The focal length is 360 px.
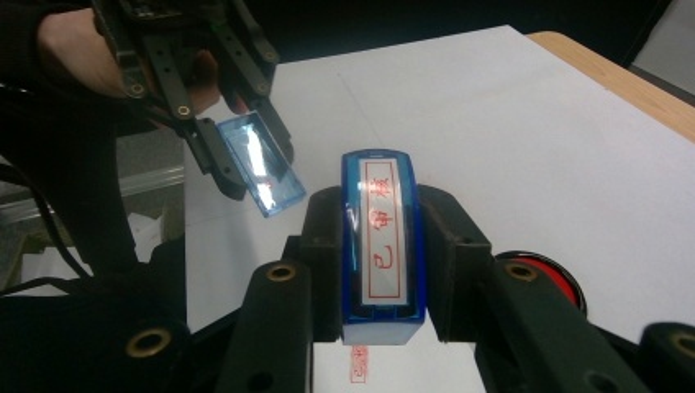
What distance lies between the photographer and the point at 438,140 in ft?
1.228

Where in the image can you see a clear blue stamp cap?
(261,164)

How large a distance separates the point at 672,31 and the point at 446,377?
2008mm

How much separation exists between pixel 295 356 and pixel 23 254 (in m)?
1.406

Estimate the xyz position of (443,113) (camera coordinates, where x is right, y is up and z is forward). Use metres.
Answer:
(0.110, 0.093, 0.405)

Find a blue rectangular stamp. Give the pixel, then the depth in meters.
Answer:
(382,238), 0.081 meters

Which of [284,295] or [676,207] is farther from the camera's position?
[676,207]

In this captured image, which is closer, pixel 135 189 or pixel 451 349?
pixel 451 349

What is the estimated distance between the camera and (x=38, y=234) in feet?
3.626

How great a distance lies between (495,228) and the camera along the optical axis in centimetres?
29.6

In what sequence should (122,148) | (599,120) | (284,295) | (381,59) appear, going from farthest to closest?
(122,148) > (381,59) > (599,120) > (284,295)

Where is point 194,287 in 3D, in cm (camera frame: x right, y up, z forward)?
(-11.5, -6.9, 26.8)

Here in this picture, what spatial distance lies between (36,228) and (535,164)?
151.9cm

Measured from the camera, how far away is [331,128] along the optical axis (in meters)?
0.391

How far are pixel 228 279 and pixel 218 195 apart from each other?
0.091m

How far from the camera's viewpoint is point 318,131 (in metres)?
0.389

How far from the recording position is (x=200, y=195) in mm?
330

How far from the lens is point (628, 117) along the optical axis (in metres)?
0.394

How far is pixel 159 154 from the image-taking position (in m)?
1.375
